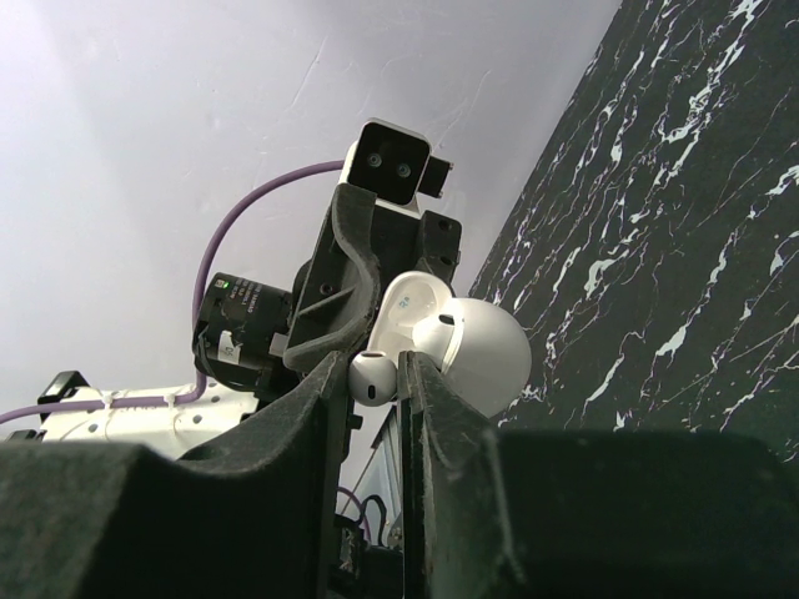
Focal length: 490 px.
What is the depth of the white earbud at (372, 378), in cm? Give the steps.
Physical span ≈ 1.6 cm
Edge pixels: (372, 351), (372, 406)
Span in pixels = 406 - 351 = 55 px
Depth = focal length * physical span / span in pixels = 490 * 1.6 / 55 = 14.3 cm
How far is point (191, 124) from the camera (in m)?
0.637
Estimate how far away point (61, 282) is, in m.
0.693
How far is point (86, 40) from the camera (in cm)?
59.4
